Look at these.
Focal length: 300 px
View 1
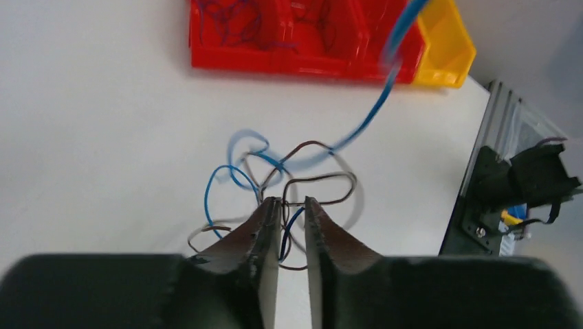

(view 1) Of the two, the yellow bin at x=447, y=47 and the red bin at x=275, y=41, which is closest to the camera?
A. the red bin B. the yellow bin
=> A
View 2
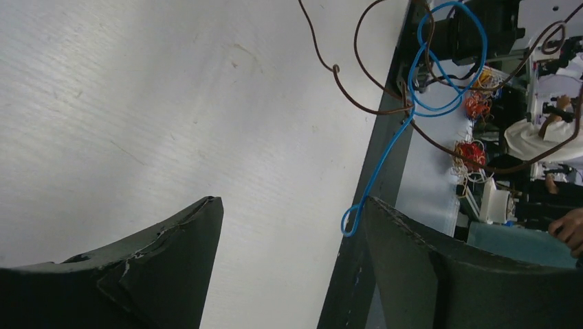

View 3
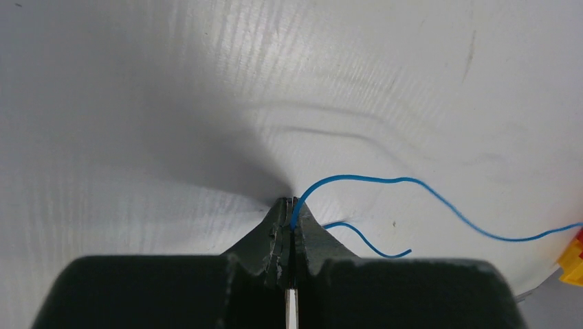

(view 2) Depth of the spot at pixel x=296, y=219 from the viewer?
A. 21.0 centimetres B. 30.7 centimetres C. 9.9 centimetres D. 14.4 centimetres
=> B
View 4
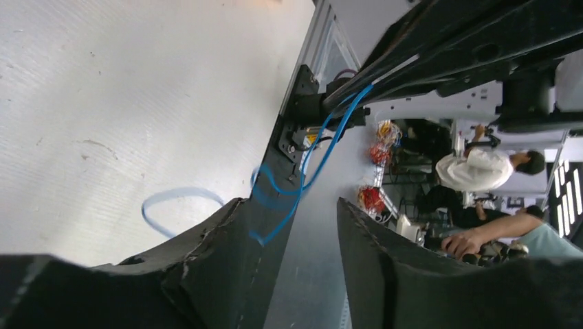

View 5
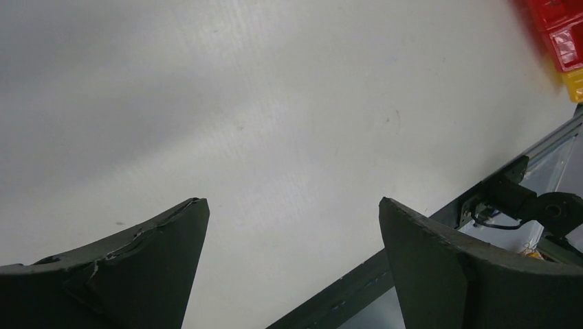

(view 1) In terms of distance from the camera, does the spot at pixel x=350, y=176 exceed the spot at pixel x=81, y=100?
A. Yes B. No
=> A
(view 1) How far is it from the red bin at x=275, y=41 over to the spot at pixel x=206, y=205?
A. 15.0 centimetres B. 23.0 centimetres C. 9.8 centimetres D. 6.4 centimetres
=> B
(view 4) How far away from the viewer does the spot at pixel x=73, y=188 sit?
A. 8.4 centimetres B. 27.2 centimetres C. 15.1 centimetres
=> B
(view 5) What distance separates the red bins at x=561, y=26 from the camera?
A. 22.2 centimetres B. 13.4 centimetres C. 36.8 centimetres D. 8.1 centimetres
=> C
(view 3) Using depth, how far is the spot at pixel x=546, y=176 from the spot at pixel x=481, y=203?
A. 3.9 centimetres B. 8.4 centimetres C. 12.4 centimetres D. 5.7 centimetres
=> B
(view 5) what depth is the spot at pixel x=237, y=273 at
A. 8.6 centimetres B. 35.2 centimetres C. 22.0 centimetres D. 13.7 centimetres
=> B
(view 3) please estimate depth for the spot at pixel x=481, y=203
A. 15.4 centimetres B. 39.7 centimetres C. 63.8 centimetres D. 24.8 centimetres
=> D
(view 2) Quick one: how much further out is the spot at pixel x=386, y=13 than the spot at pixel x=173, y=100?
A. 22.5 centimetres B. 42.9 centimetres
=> A
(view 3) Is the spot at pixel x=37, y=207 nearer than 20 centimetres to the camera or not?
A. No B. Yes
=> B
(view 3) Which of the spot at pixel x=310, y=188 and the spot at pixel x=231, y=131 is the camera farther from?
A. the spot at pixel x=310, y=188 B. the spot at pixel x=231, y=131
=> A
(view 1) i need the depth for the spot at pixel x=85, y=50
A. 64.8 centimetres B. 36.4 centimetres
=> B
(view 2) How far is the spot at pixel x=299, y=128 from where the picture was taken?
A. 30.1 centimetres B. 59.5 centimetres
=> A
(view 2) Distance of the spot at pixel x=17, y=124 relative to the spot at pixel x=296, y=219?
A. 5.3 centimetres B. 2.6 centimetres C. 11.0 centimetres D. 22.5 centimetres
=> D
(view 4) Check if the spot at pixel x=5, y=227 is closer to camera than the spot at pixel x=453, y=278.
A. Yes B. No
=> B
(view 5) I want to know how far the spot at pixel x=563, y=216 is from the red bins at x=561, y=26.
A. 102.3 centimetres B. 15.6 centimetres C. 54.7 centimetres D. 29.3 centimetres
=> D
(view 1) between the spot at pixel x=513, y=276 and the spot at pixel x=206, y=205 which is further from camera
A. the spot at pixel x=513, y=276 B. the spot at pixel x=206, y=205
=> B
